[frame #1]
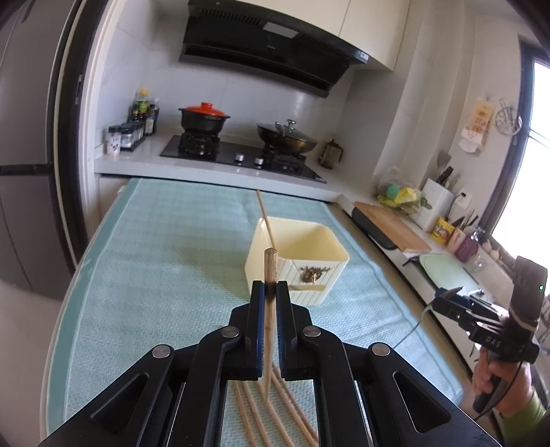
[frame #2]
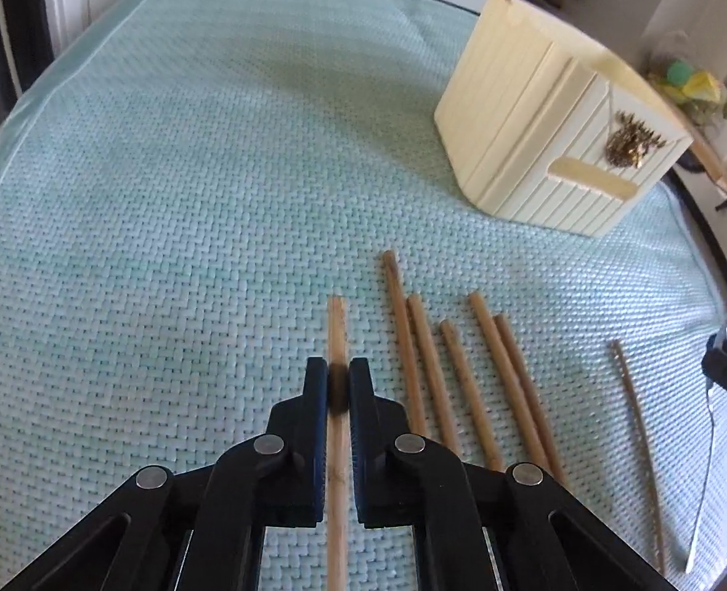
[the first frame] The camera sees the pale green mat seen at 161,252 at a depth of 43.9 centimetres.
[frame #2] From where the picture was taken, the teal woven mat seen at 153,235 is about 17.1 centimetres away.
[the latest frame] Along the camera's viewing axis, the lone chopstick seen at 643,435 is 19.7 centimetres out.
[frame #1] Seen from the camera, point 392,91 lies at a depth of 92.9 centimetres.
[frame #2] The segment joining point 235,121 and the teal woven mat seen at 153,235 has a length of 10.5 centimetres.
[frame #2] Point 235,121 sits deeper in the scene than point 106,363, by 9.1 centimetres.
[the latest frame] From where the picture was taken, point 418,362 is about 18.2 centimetres away.
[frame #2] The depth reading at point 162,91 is 22.5 centimetres.
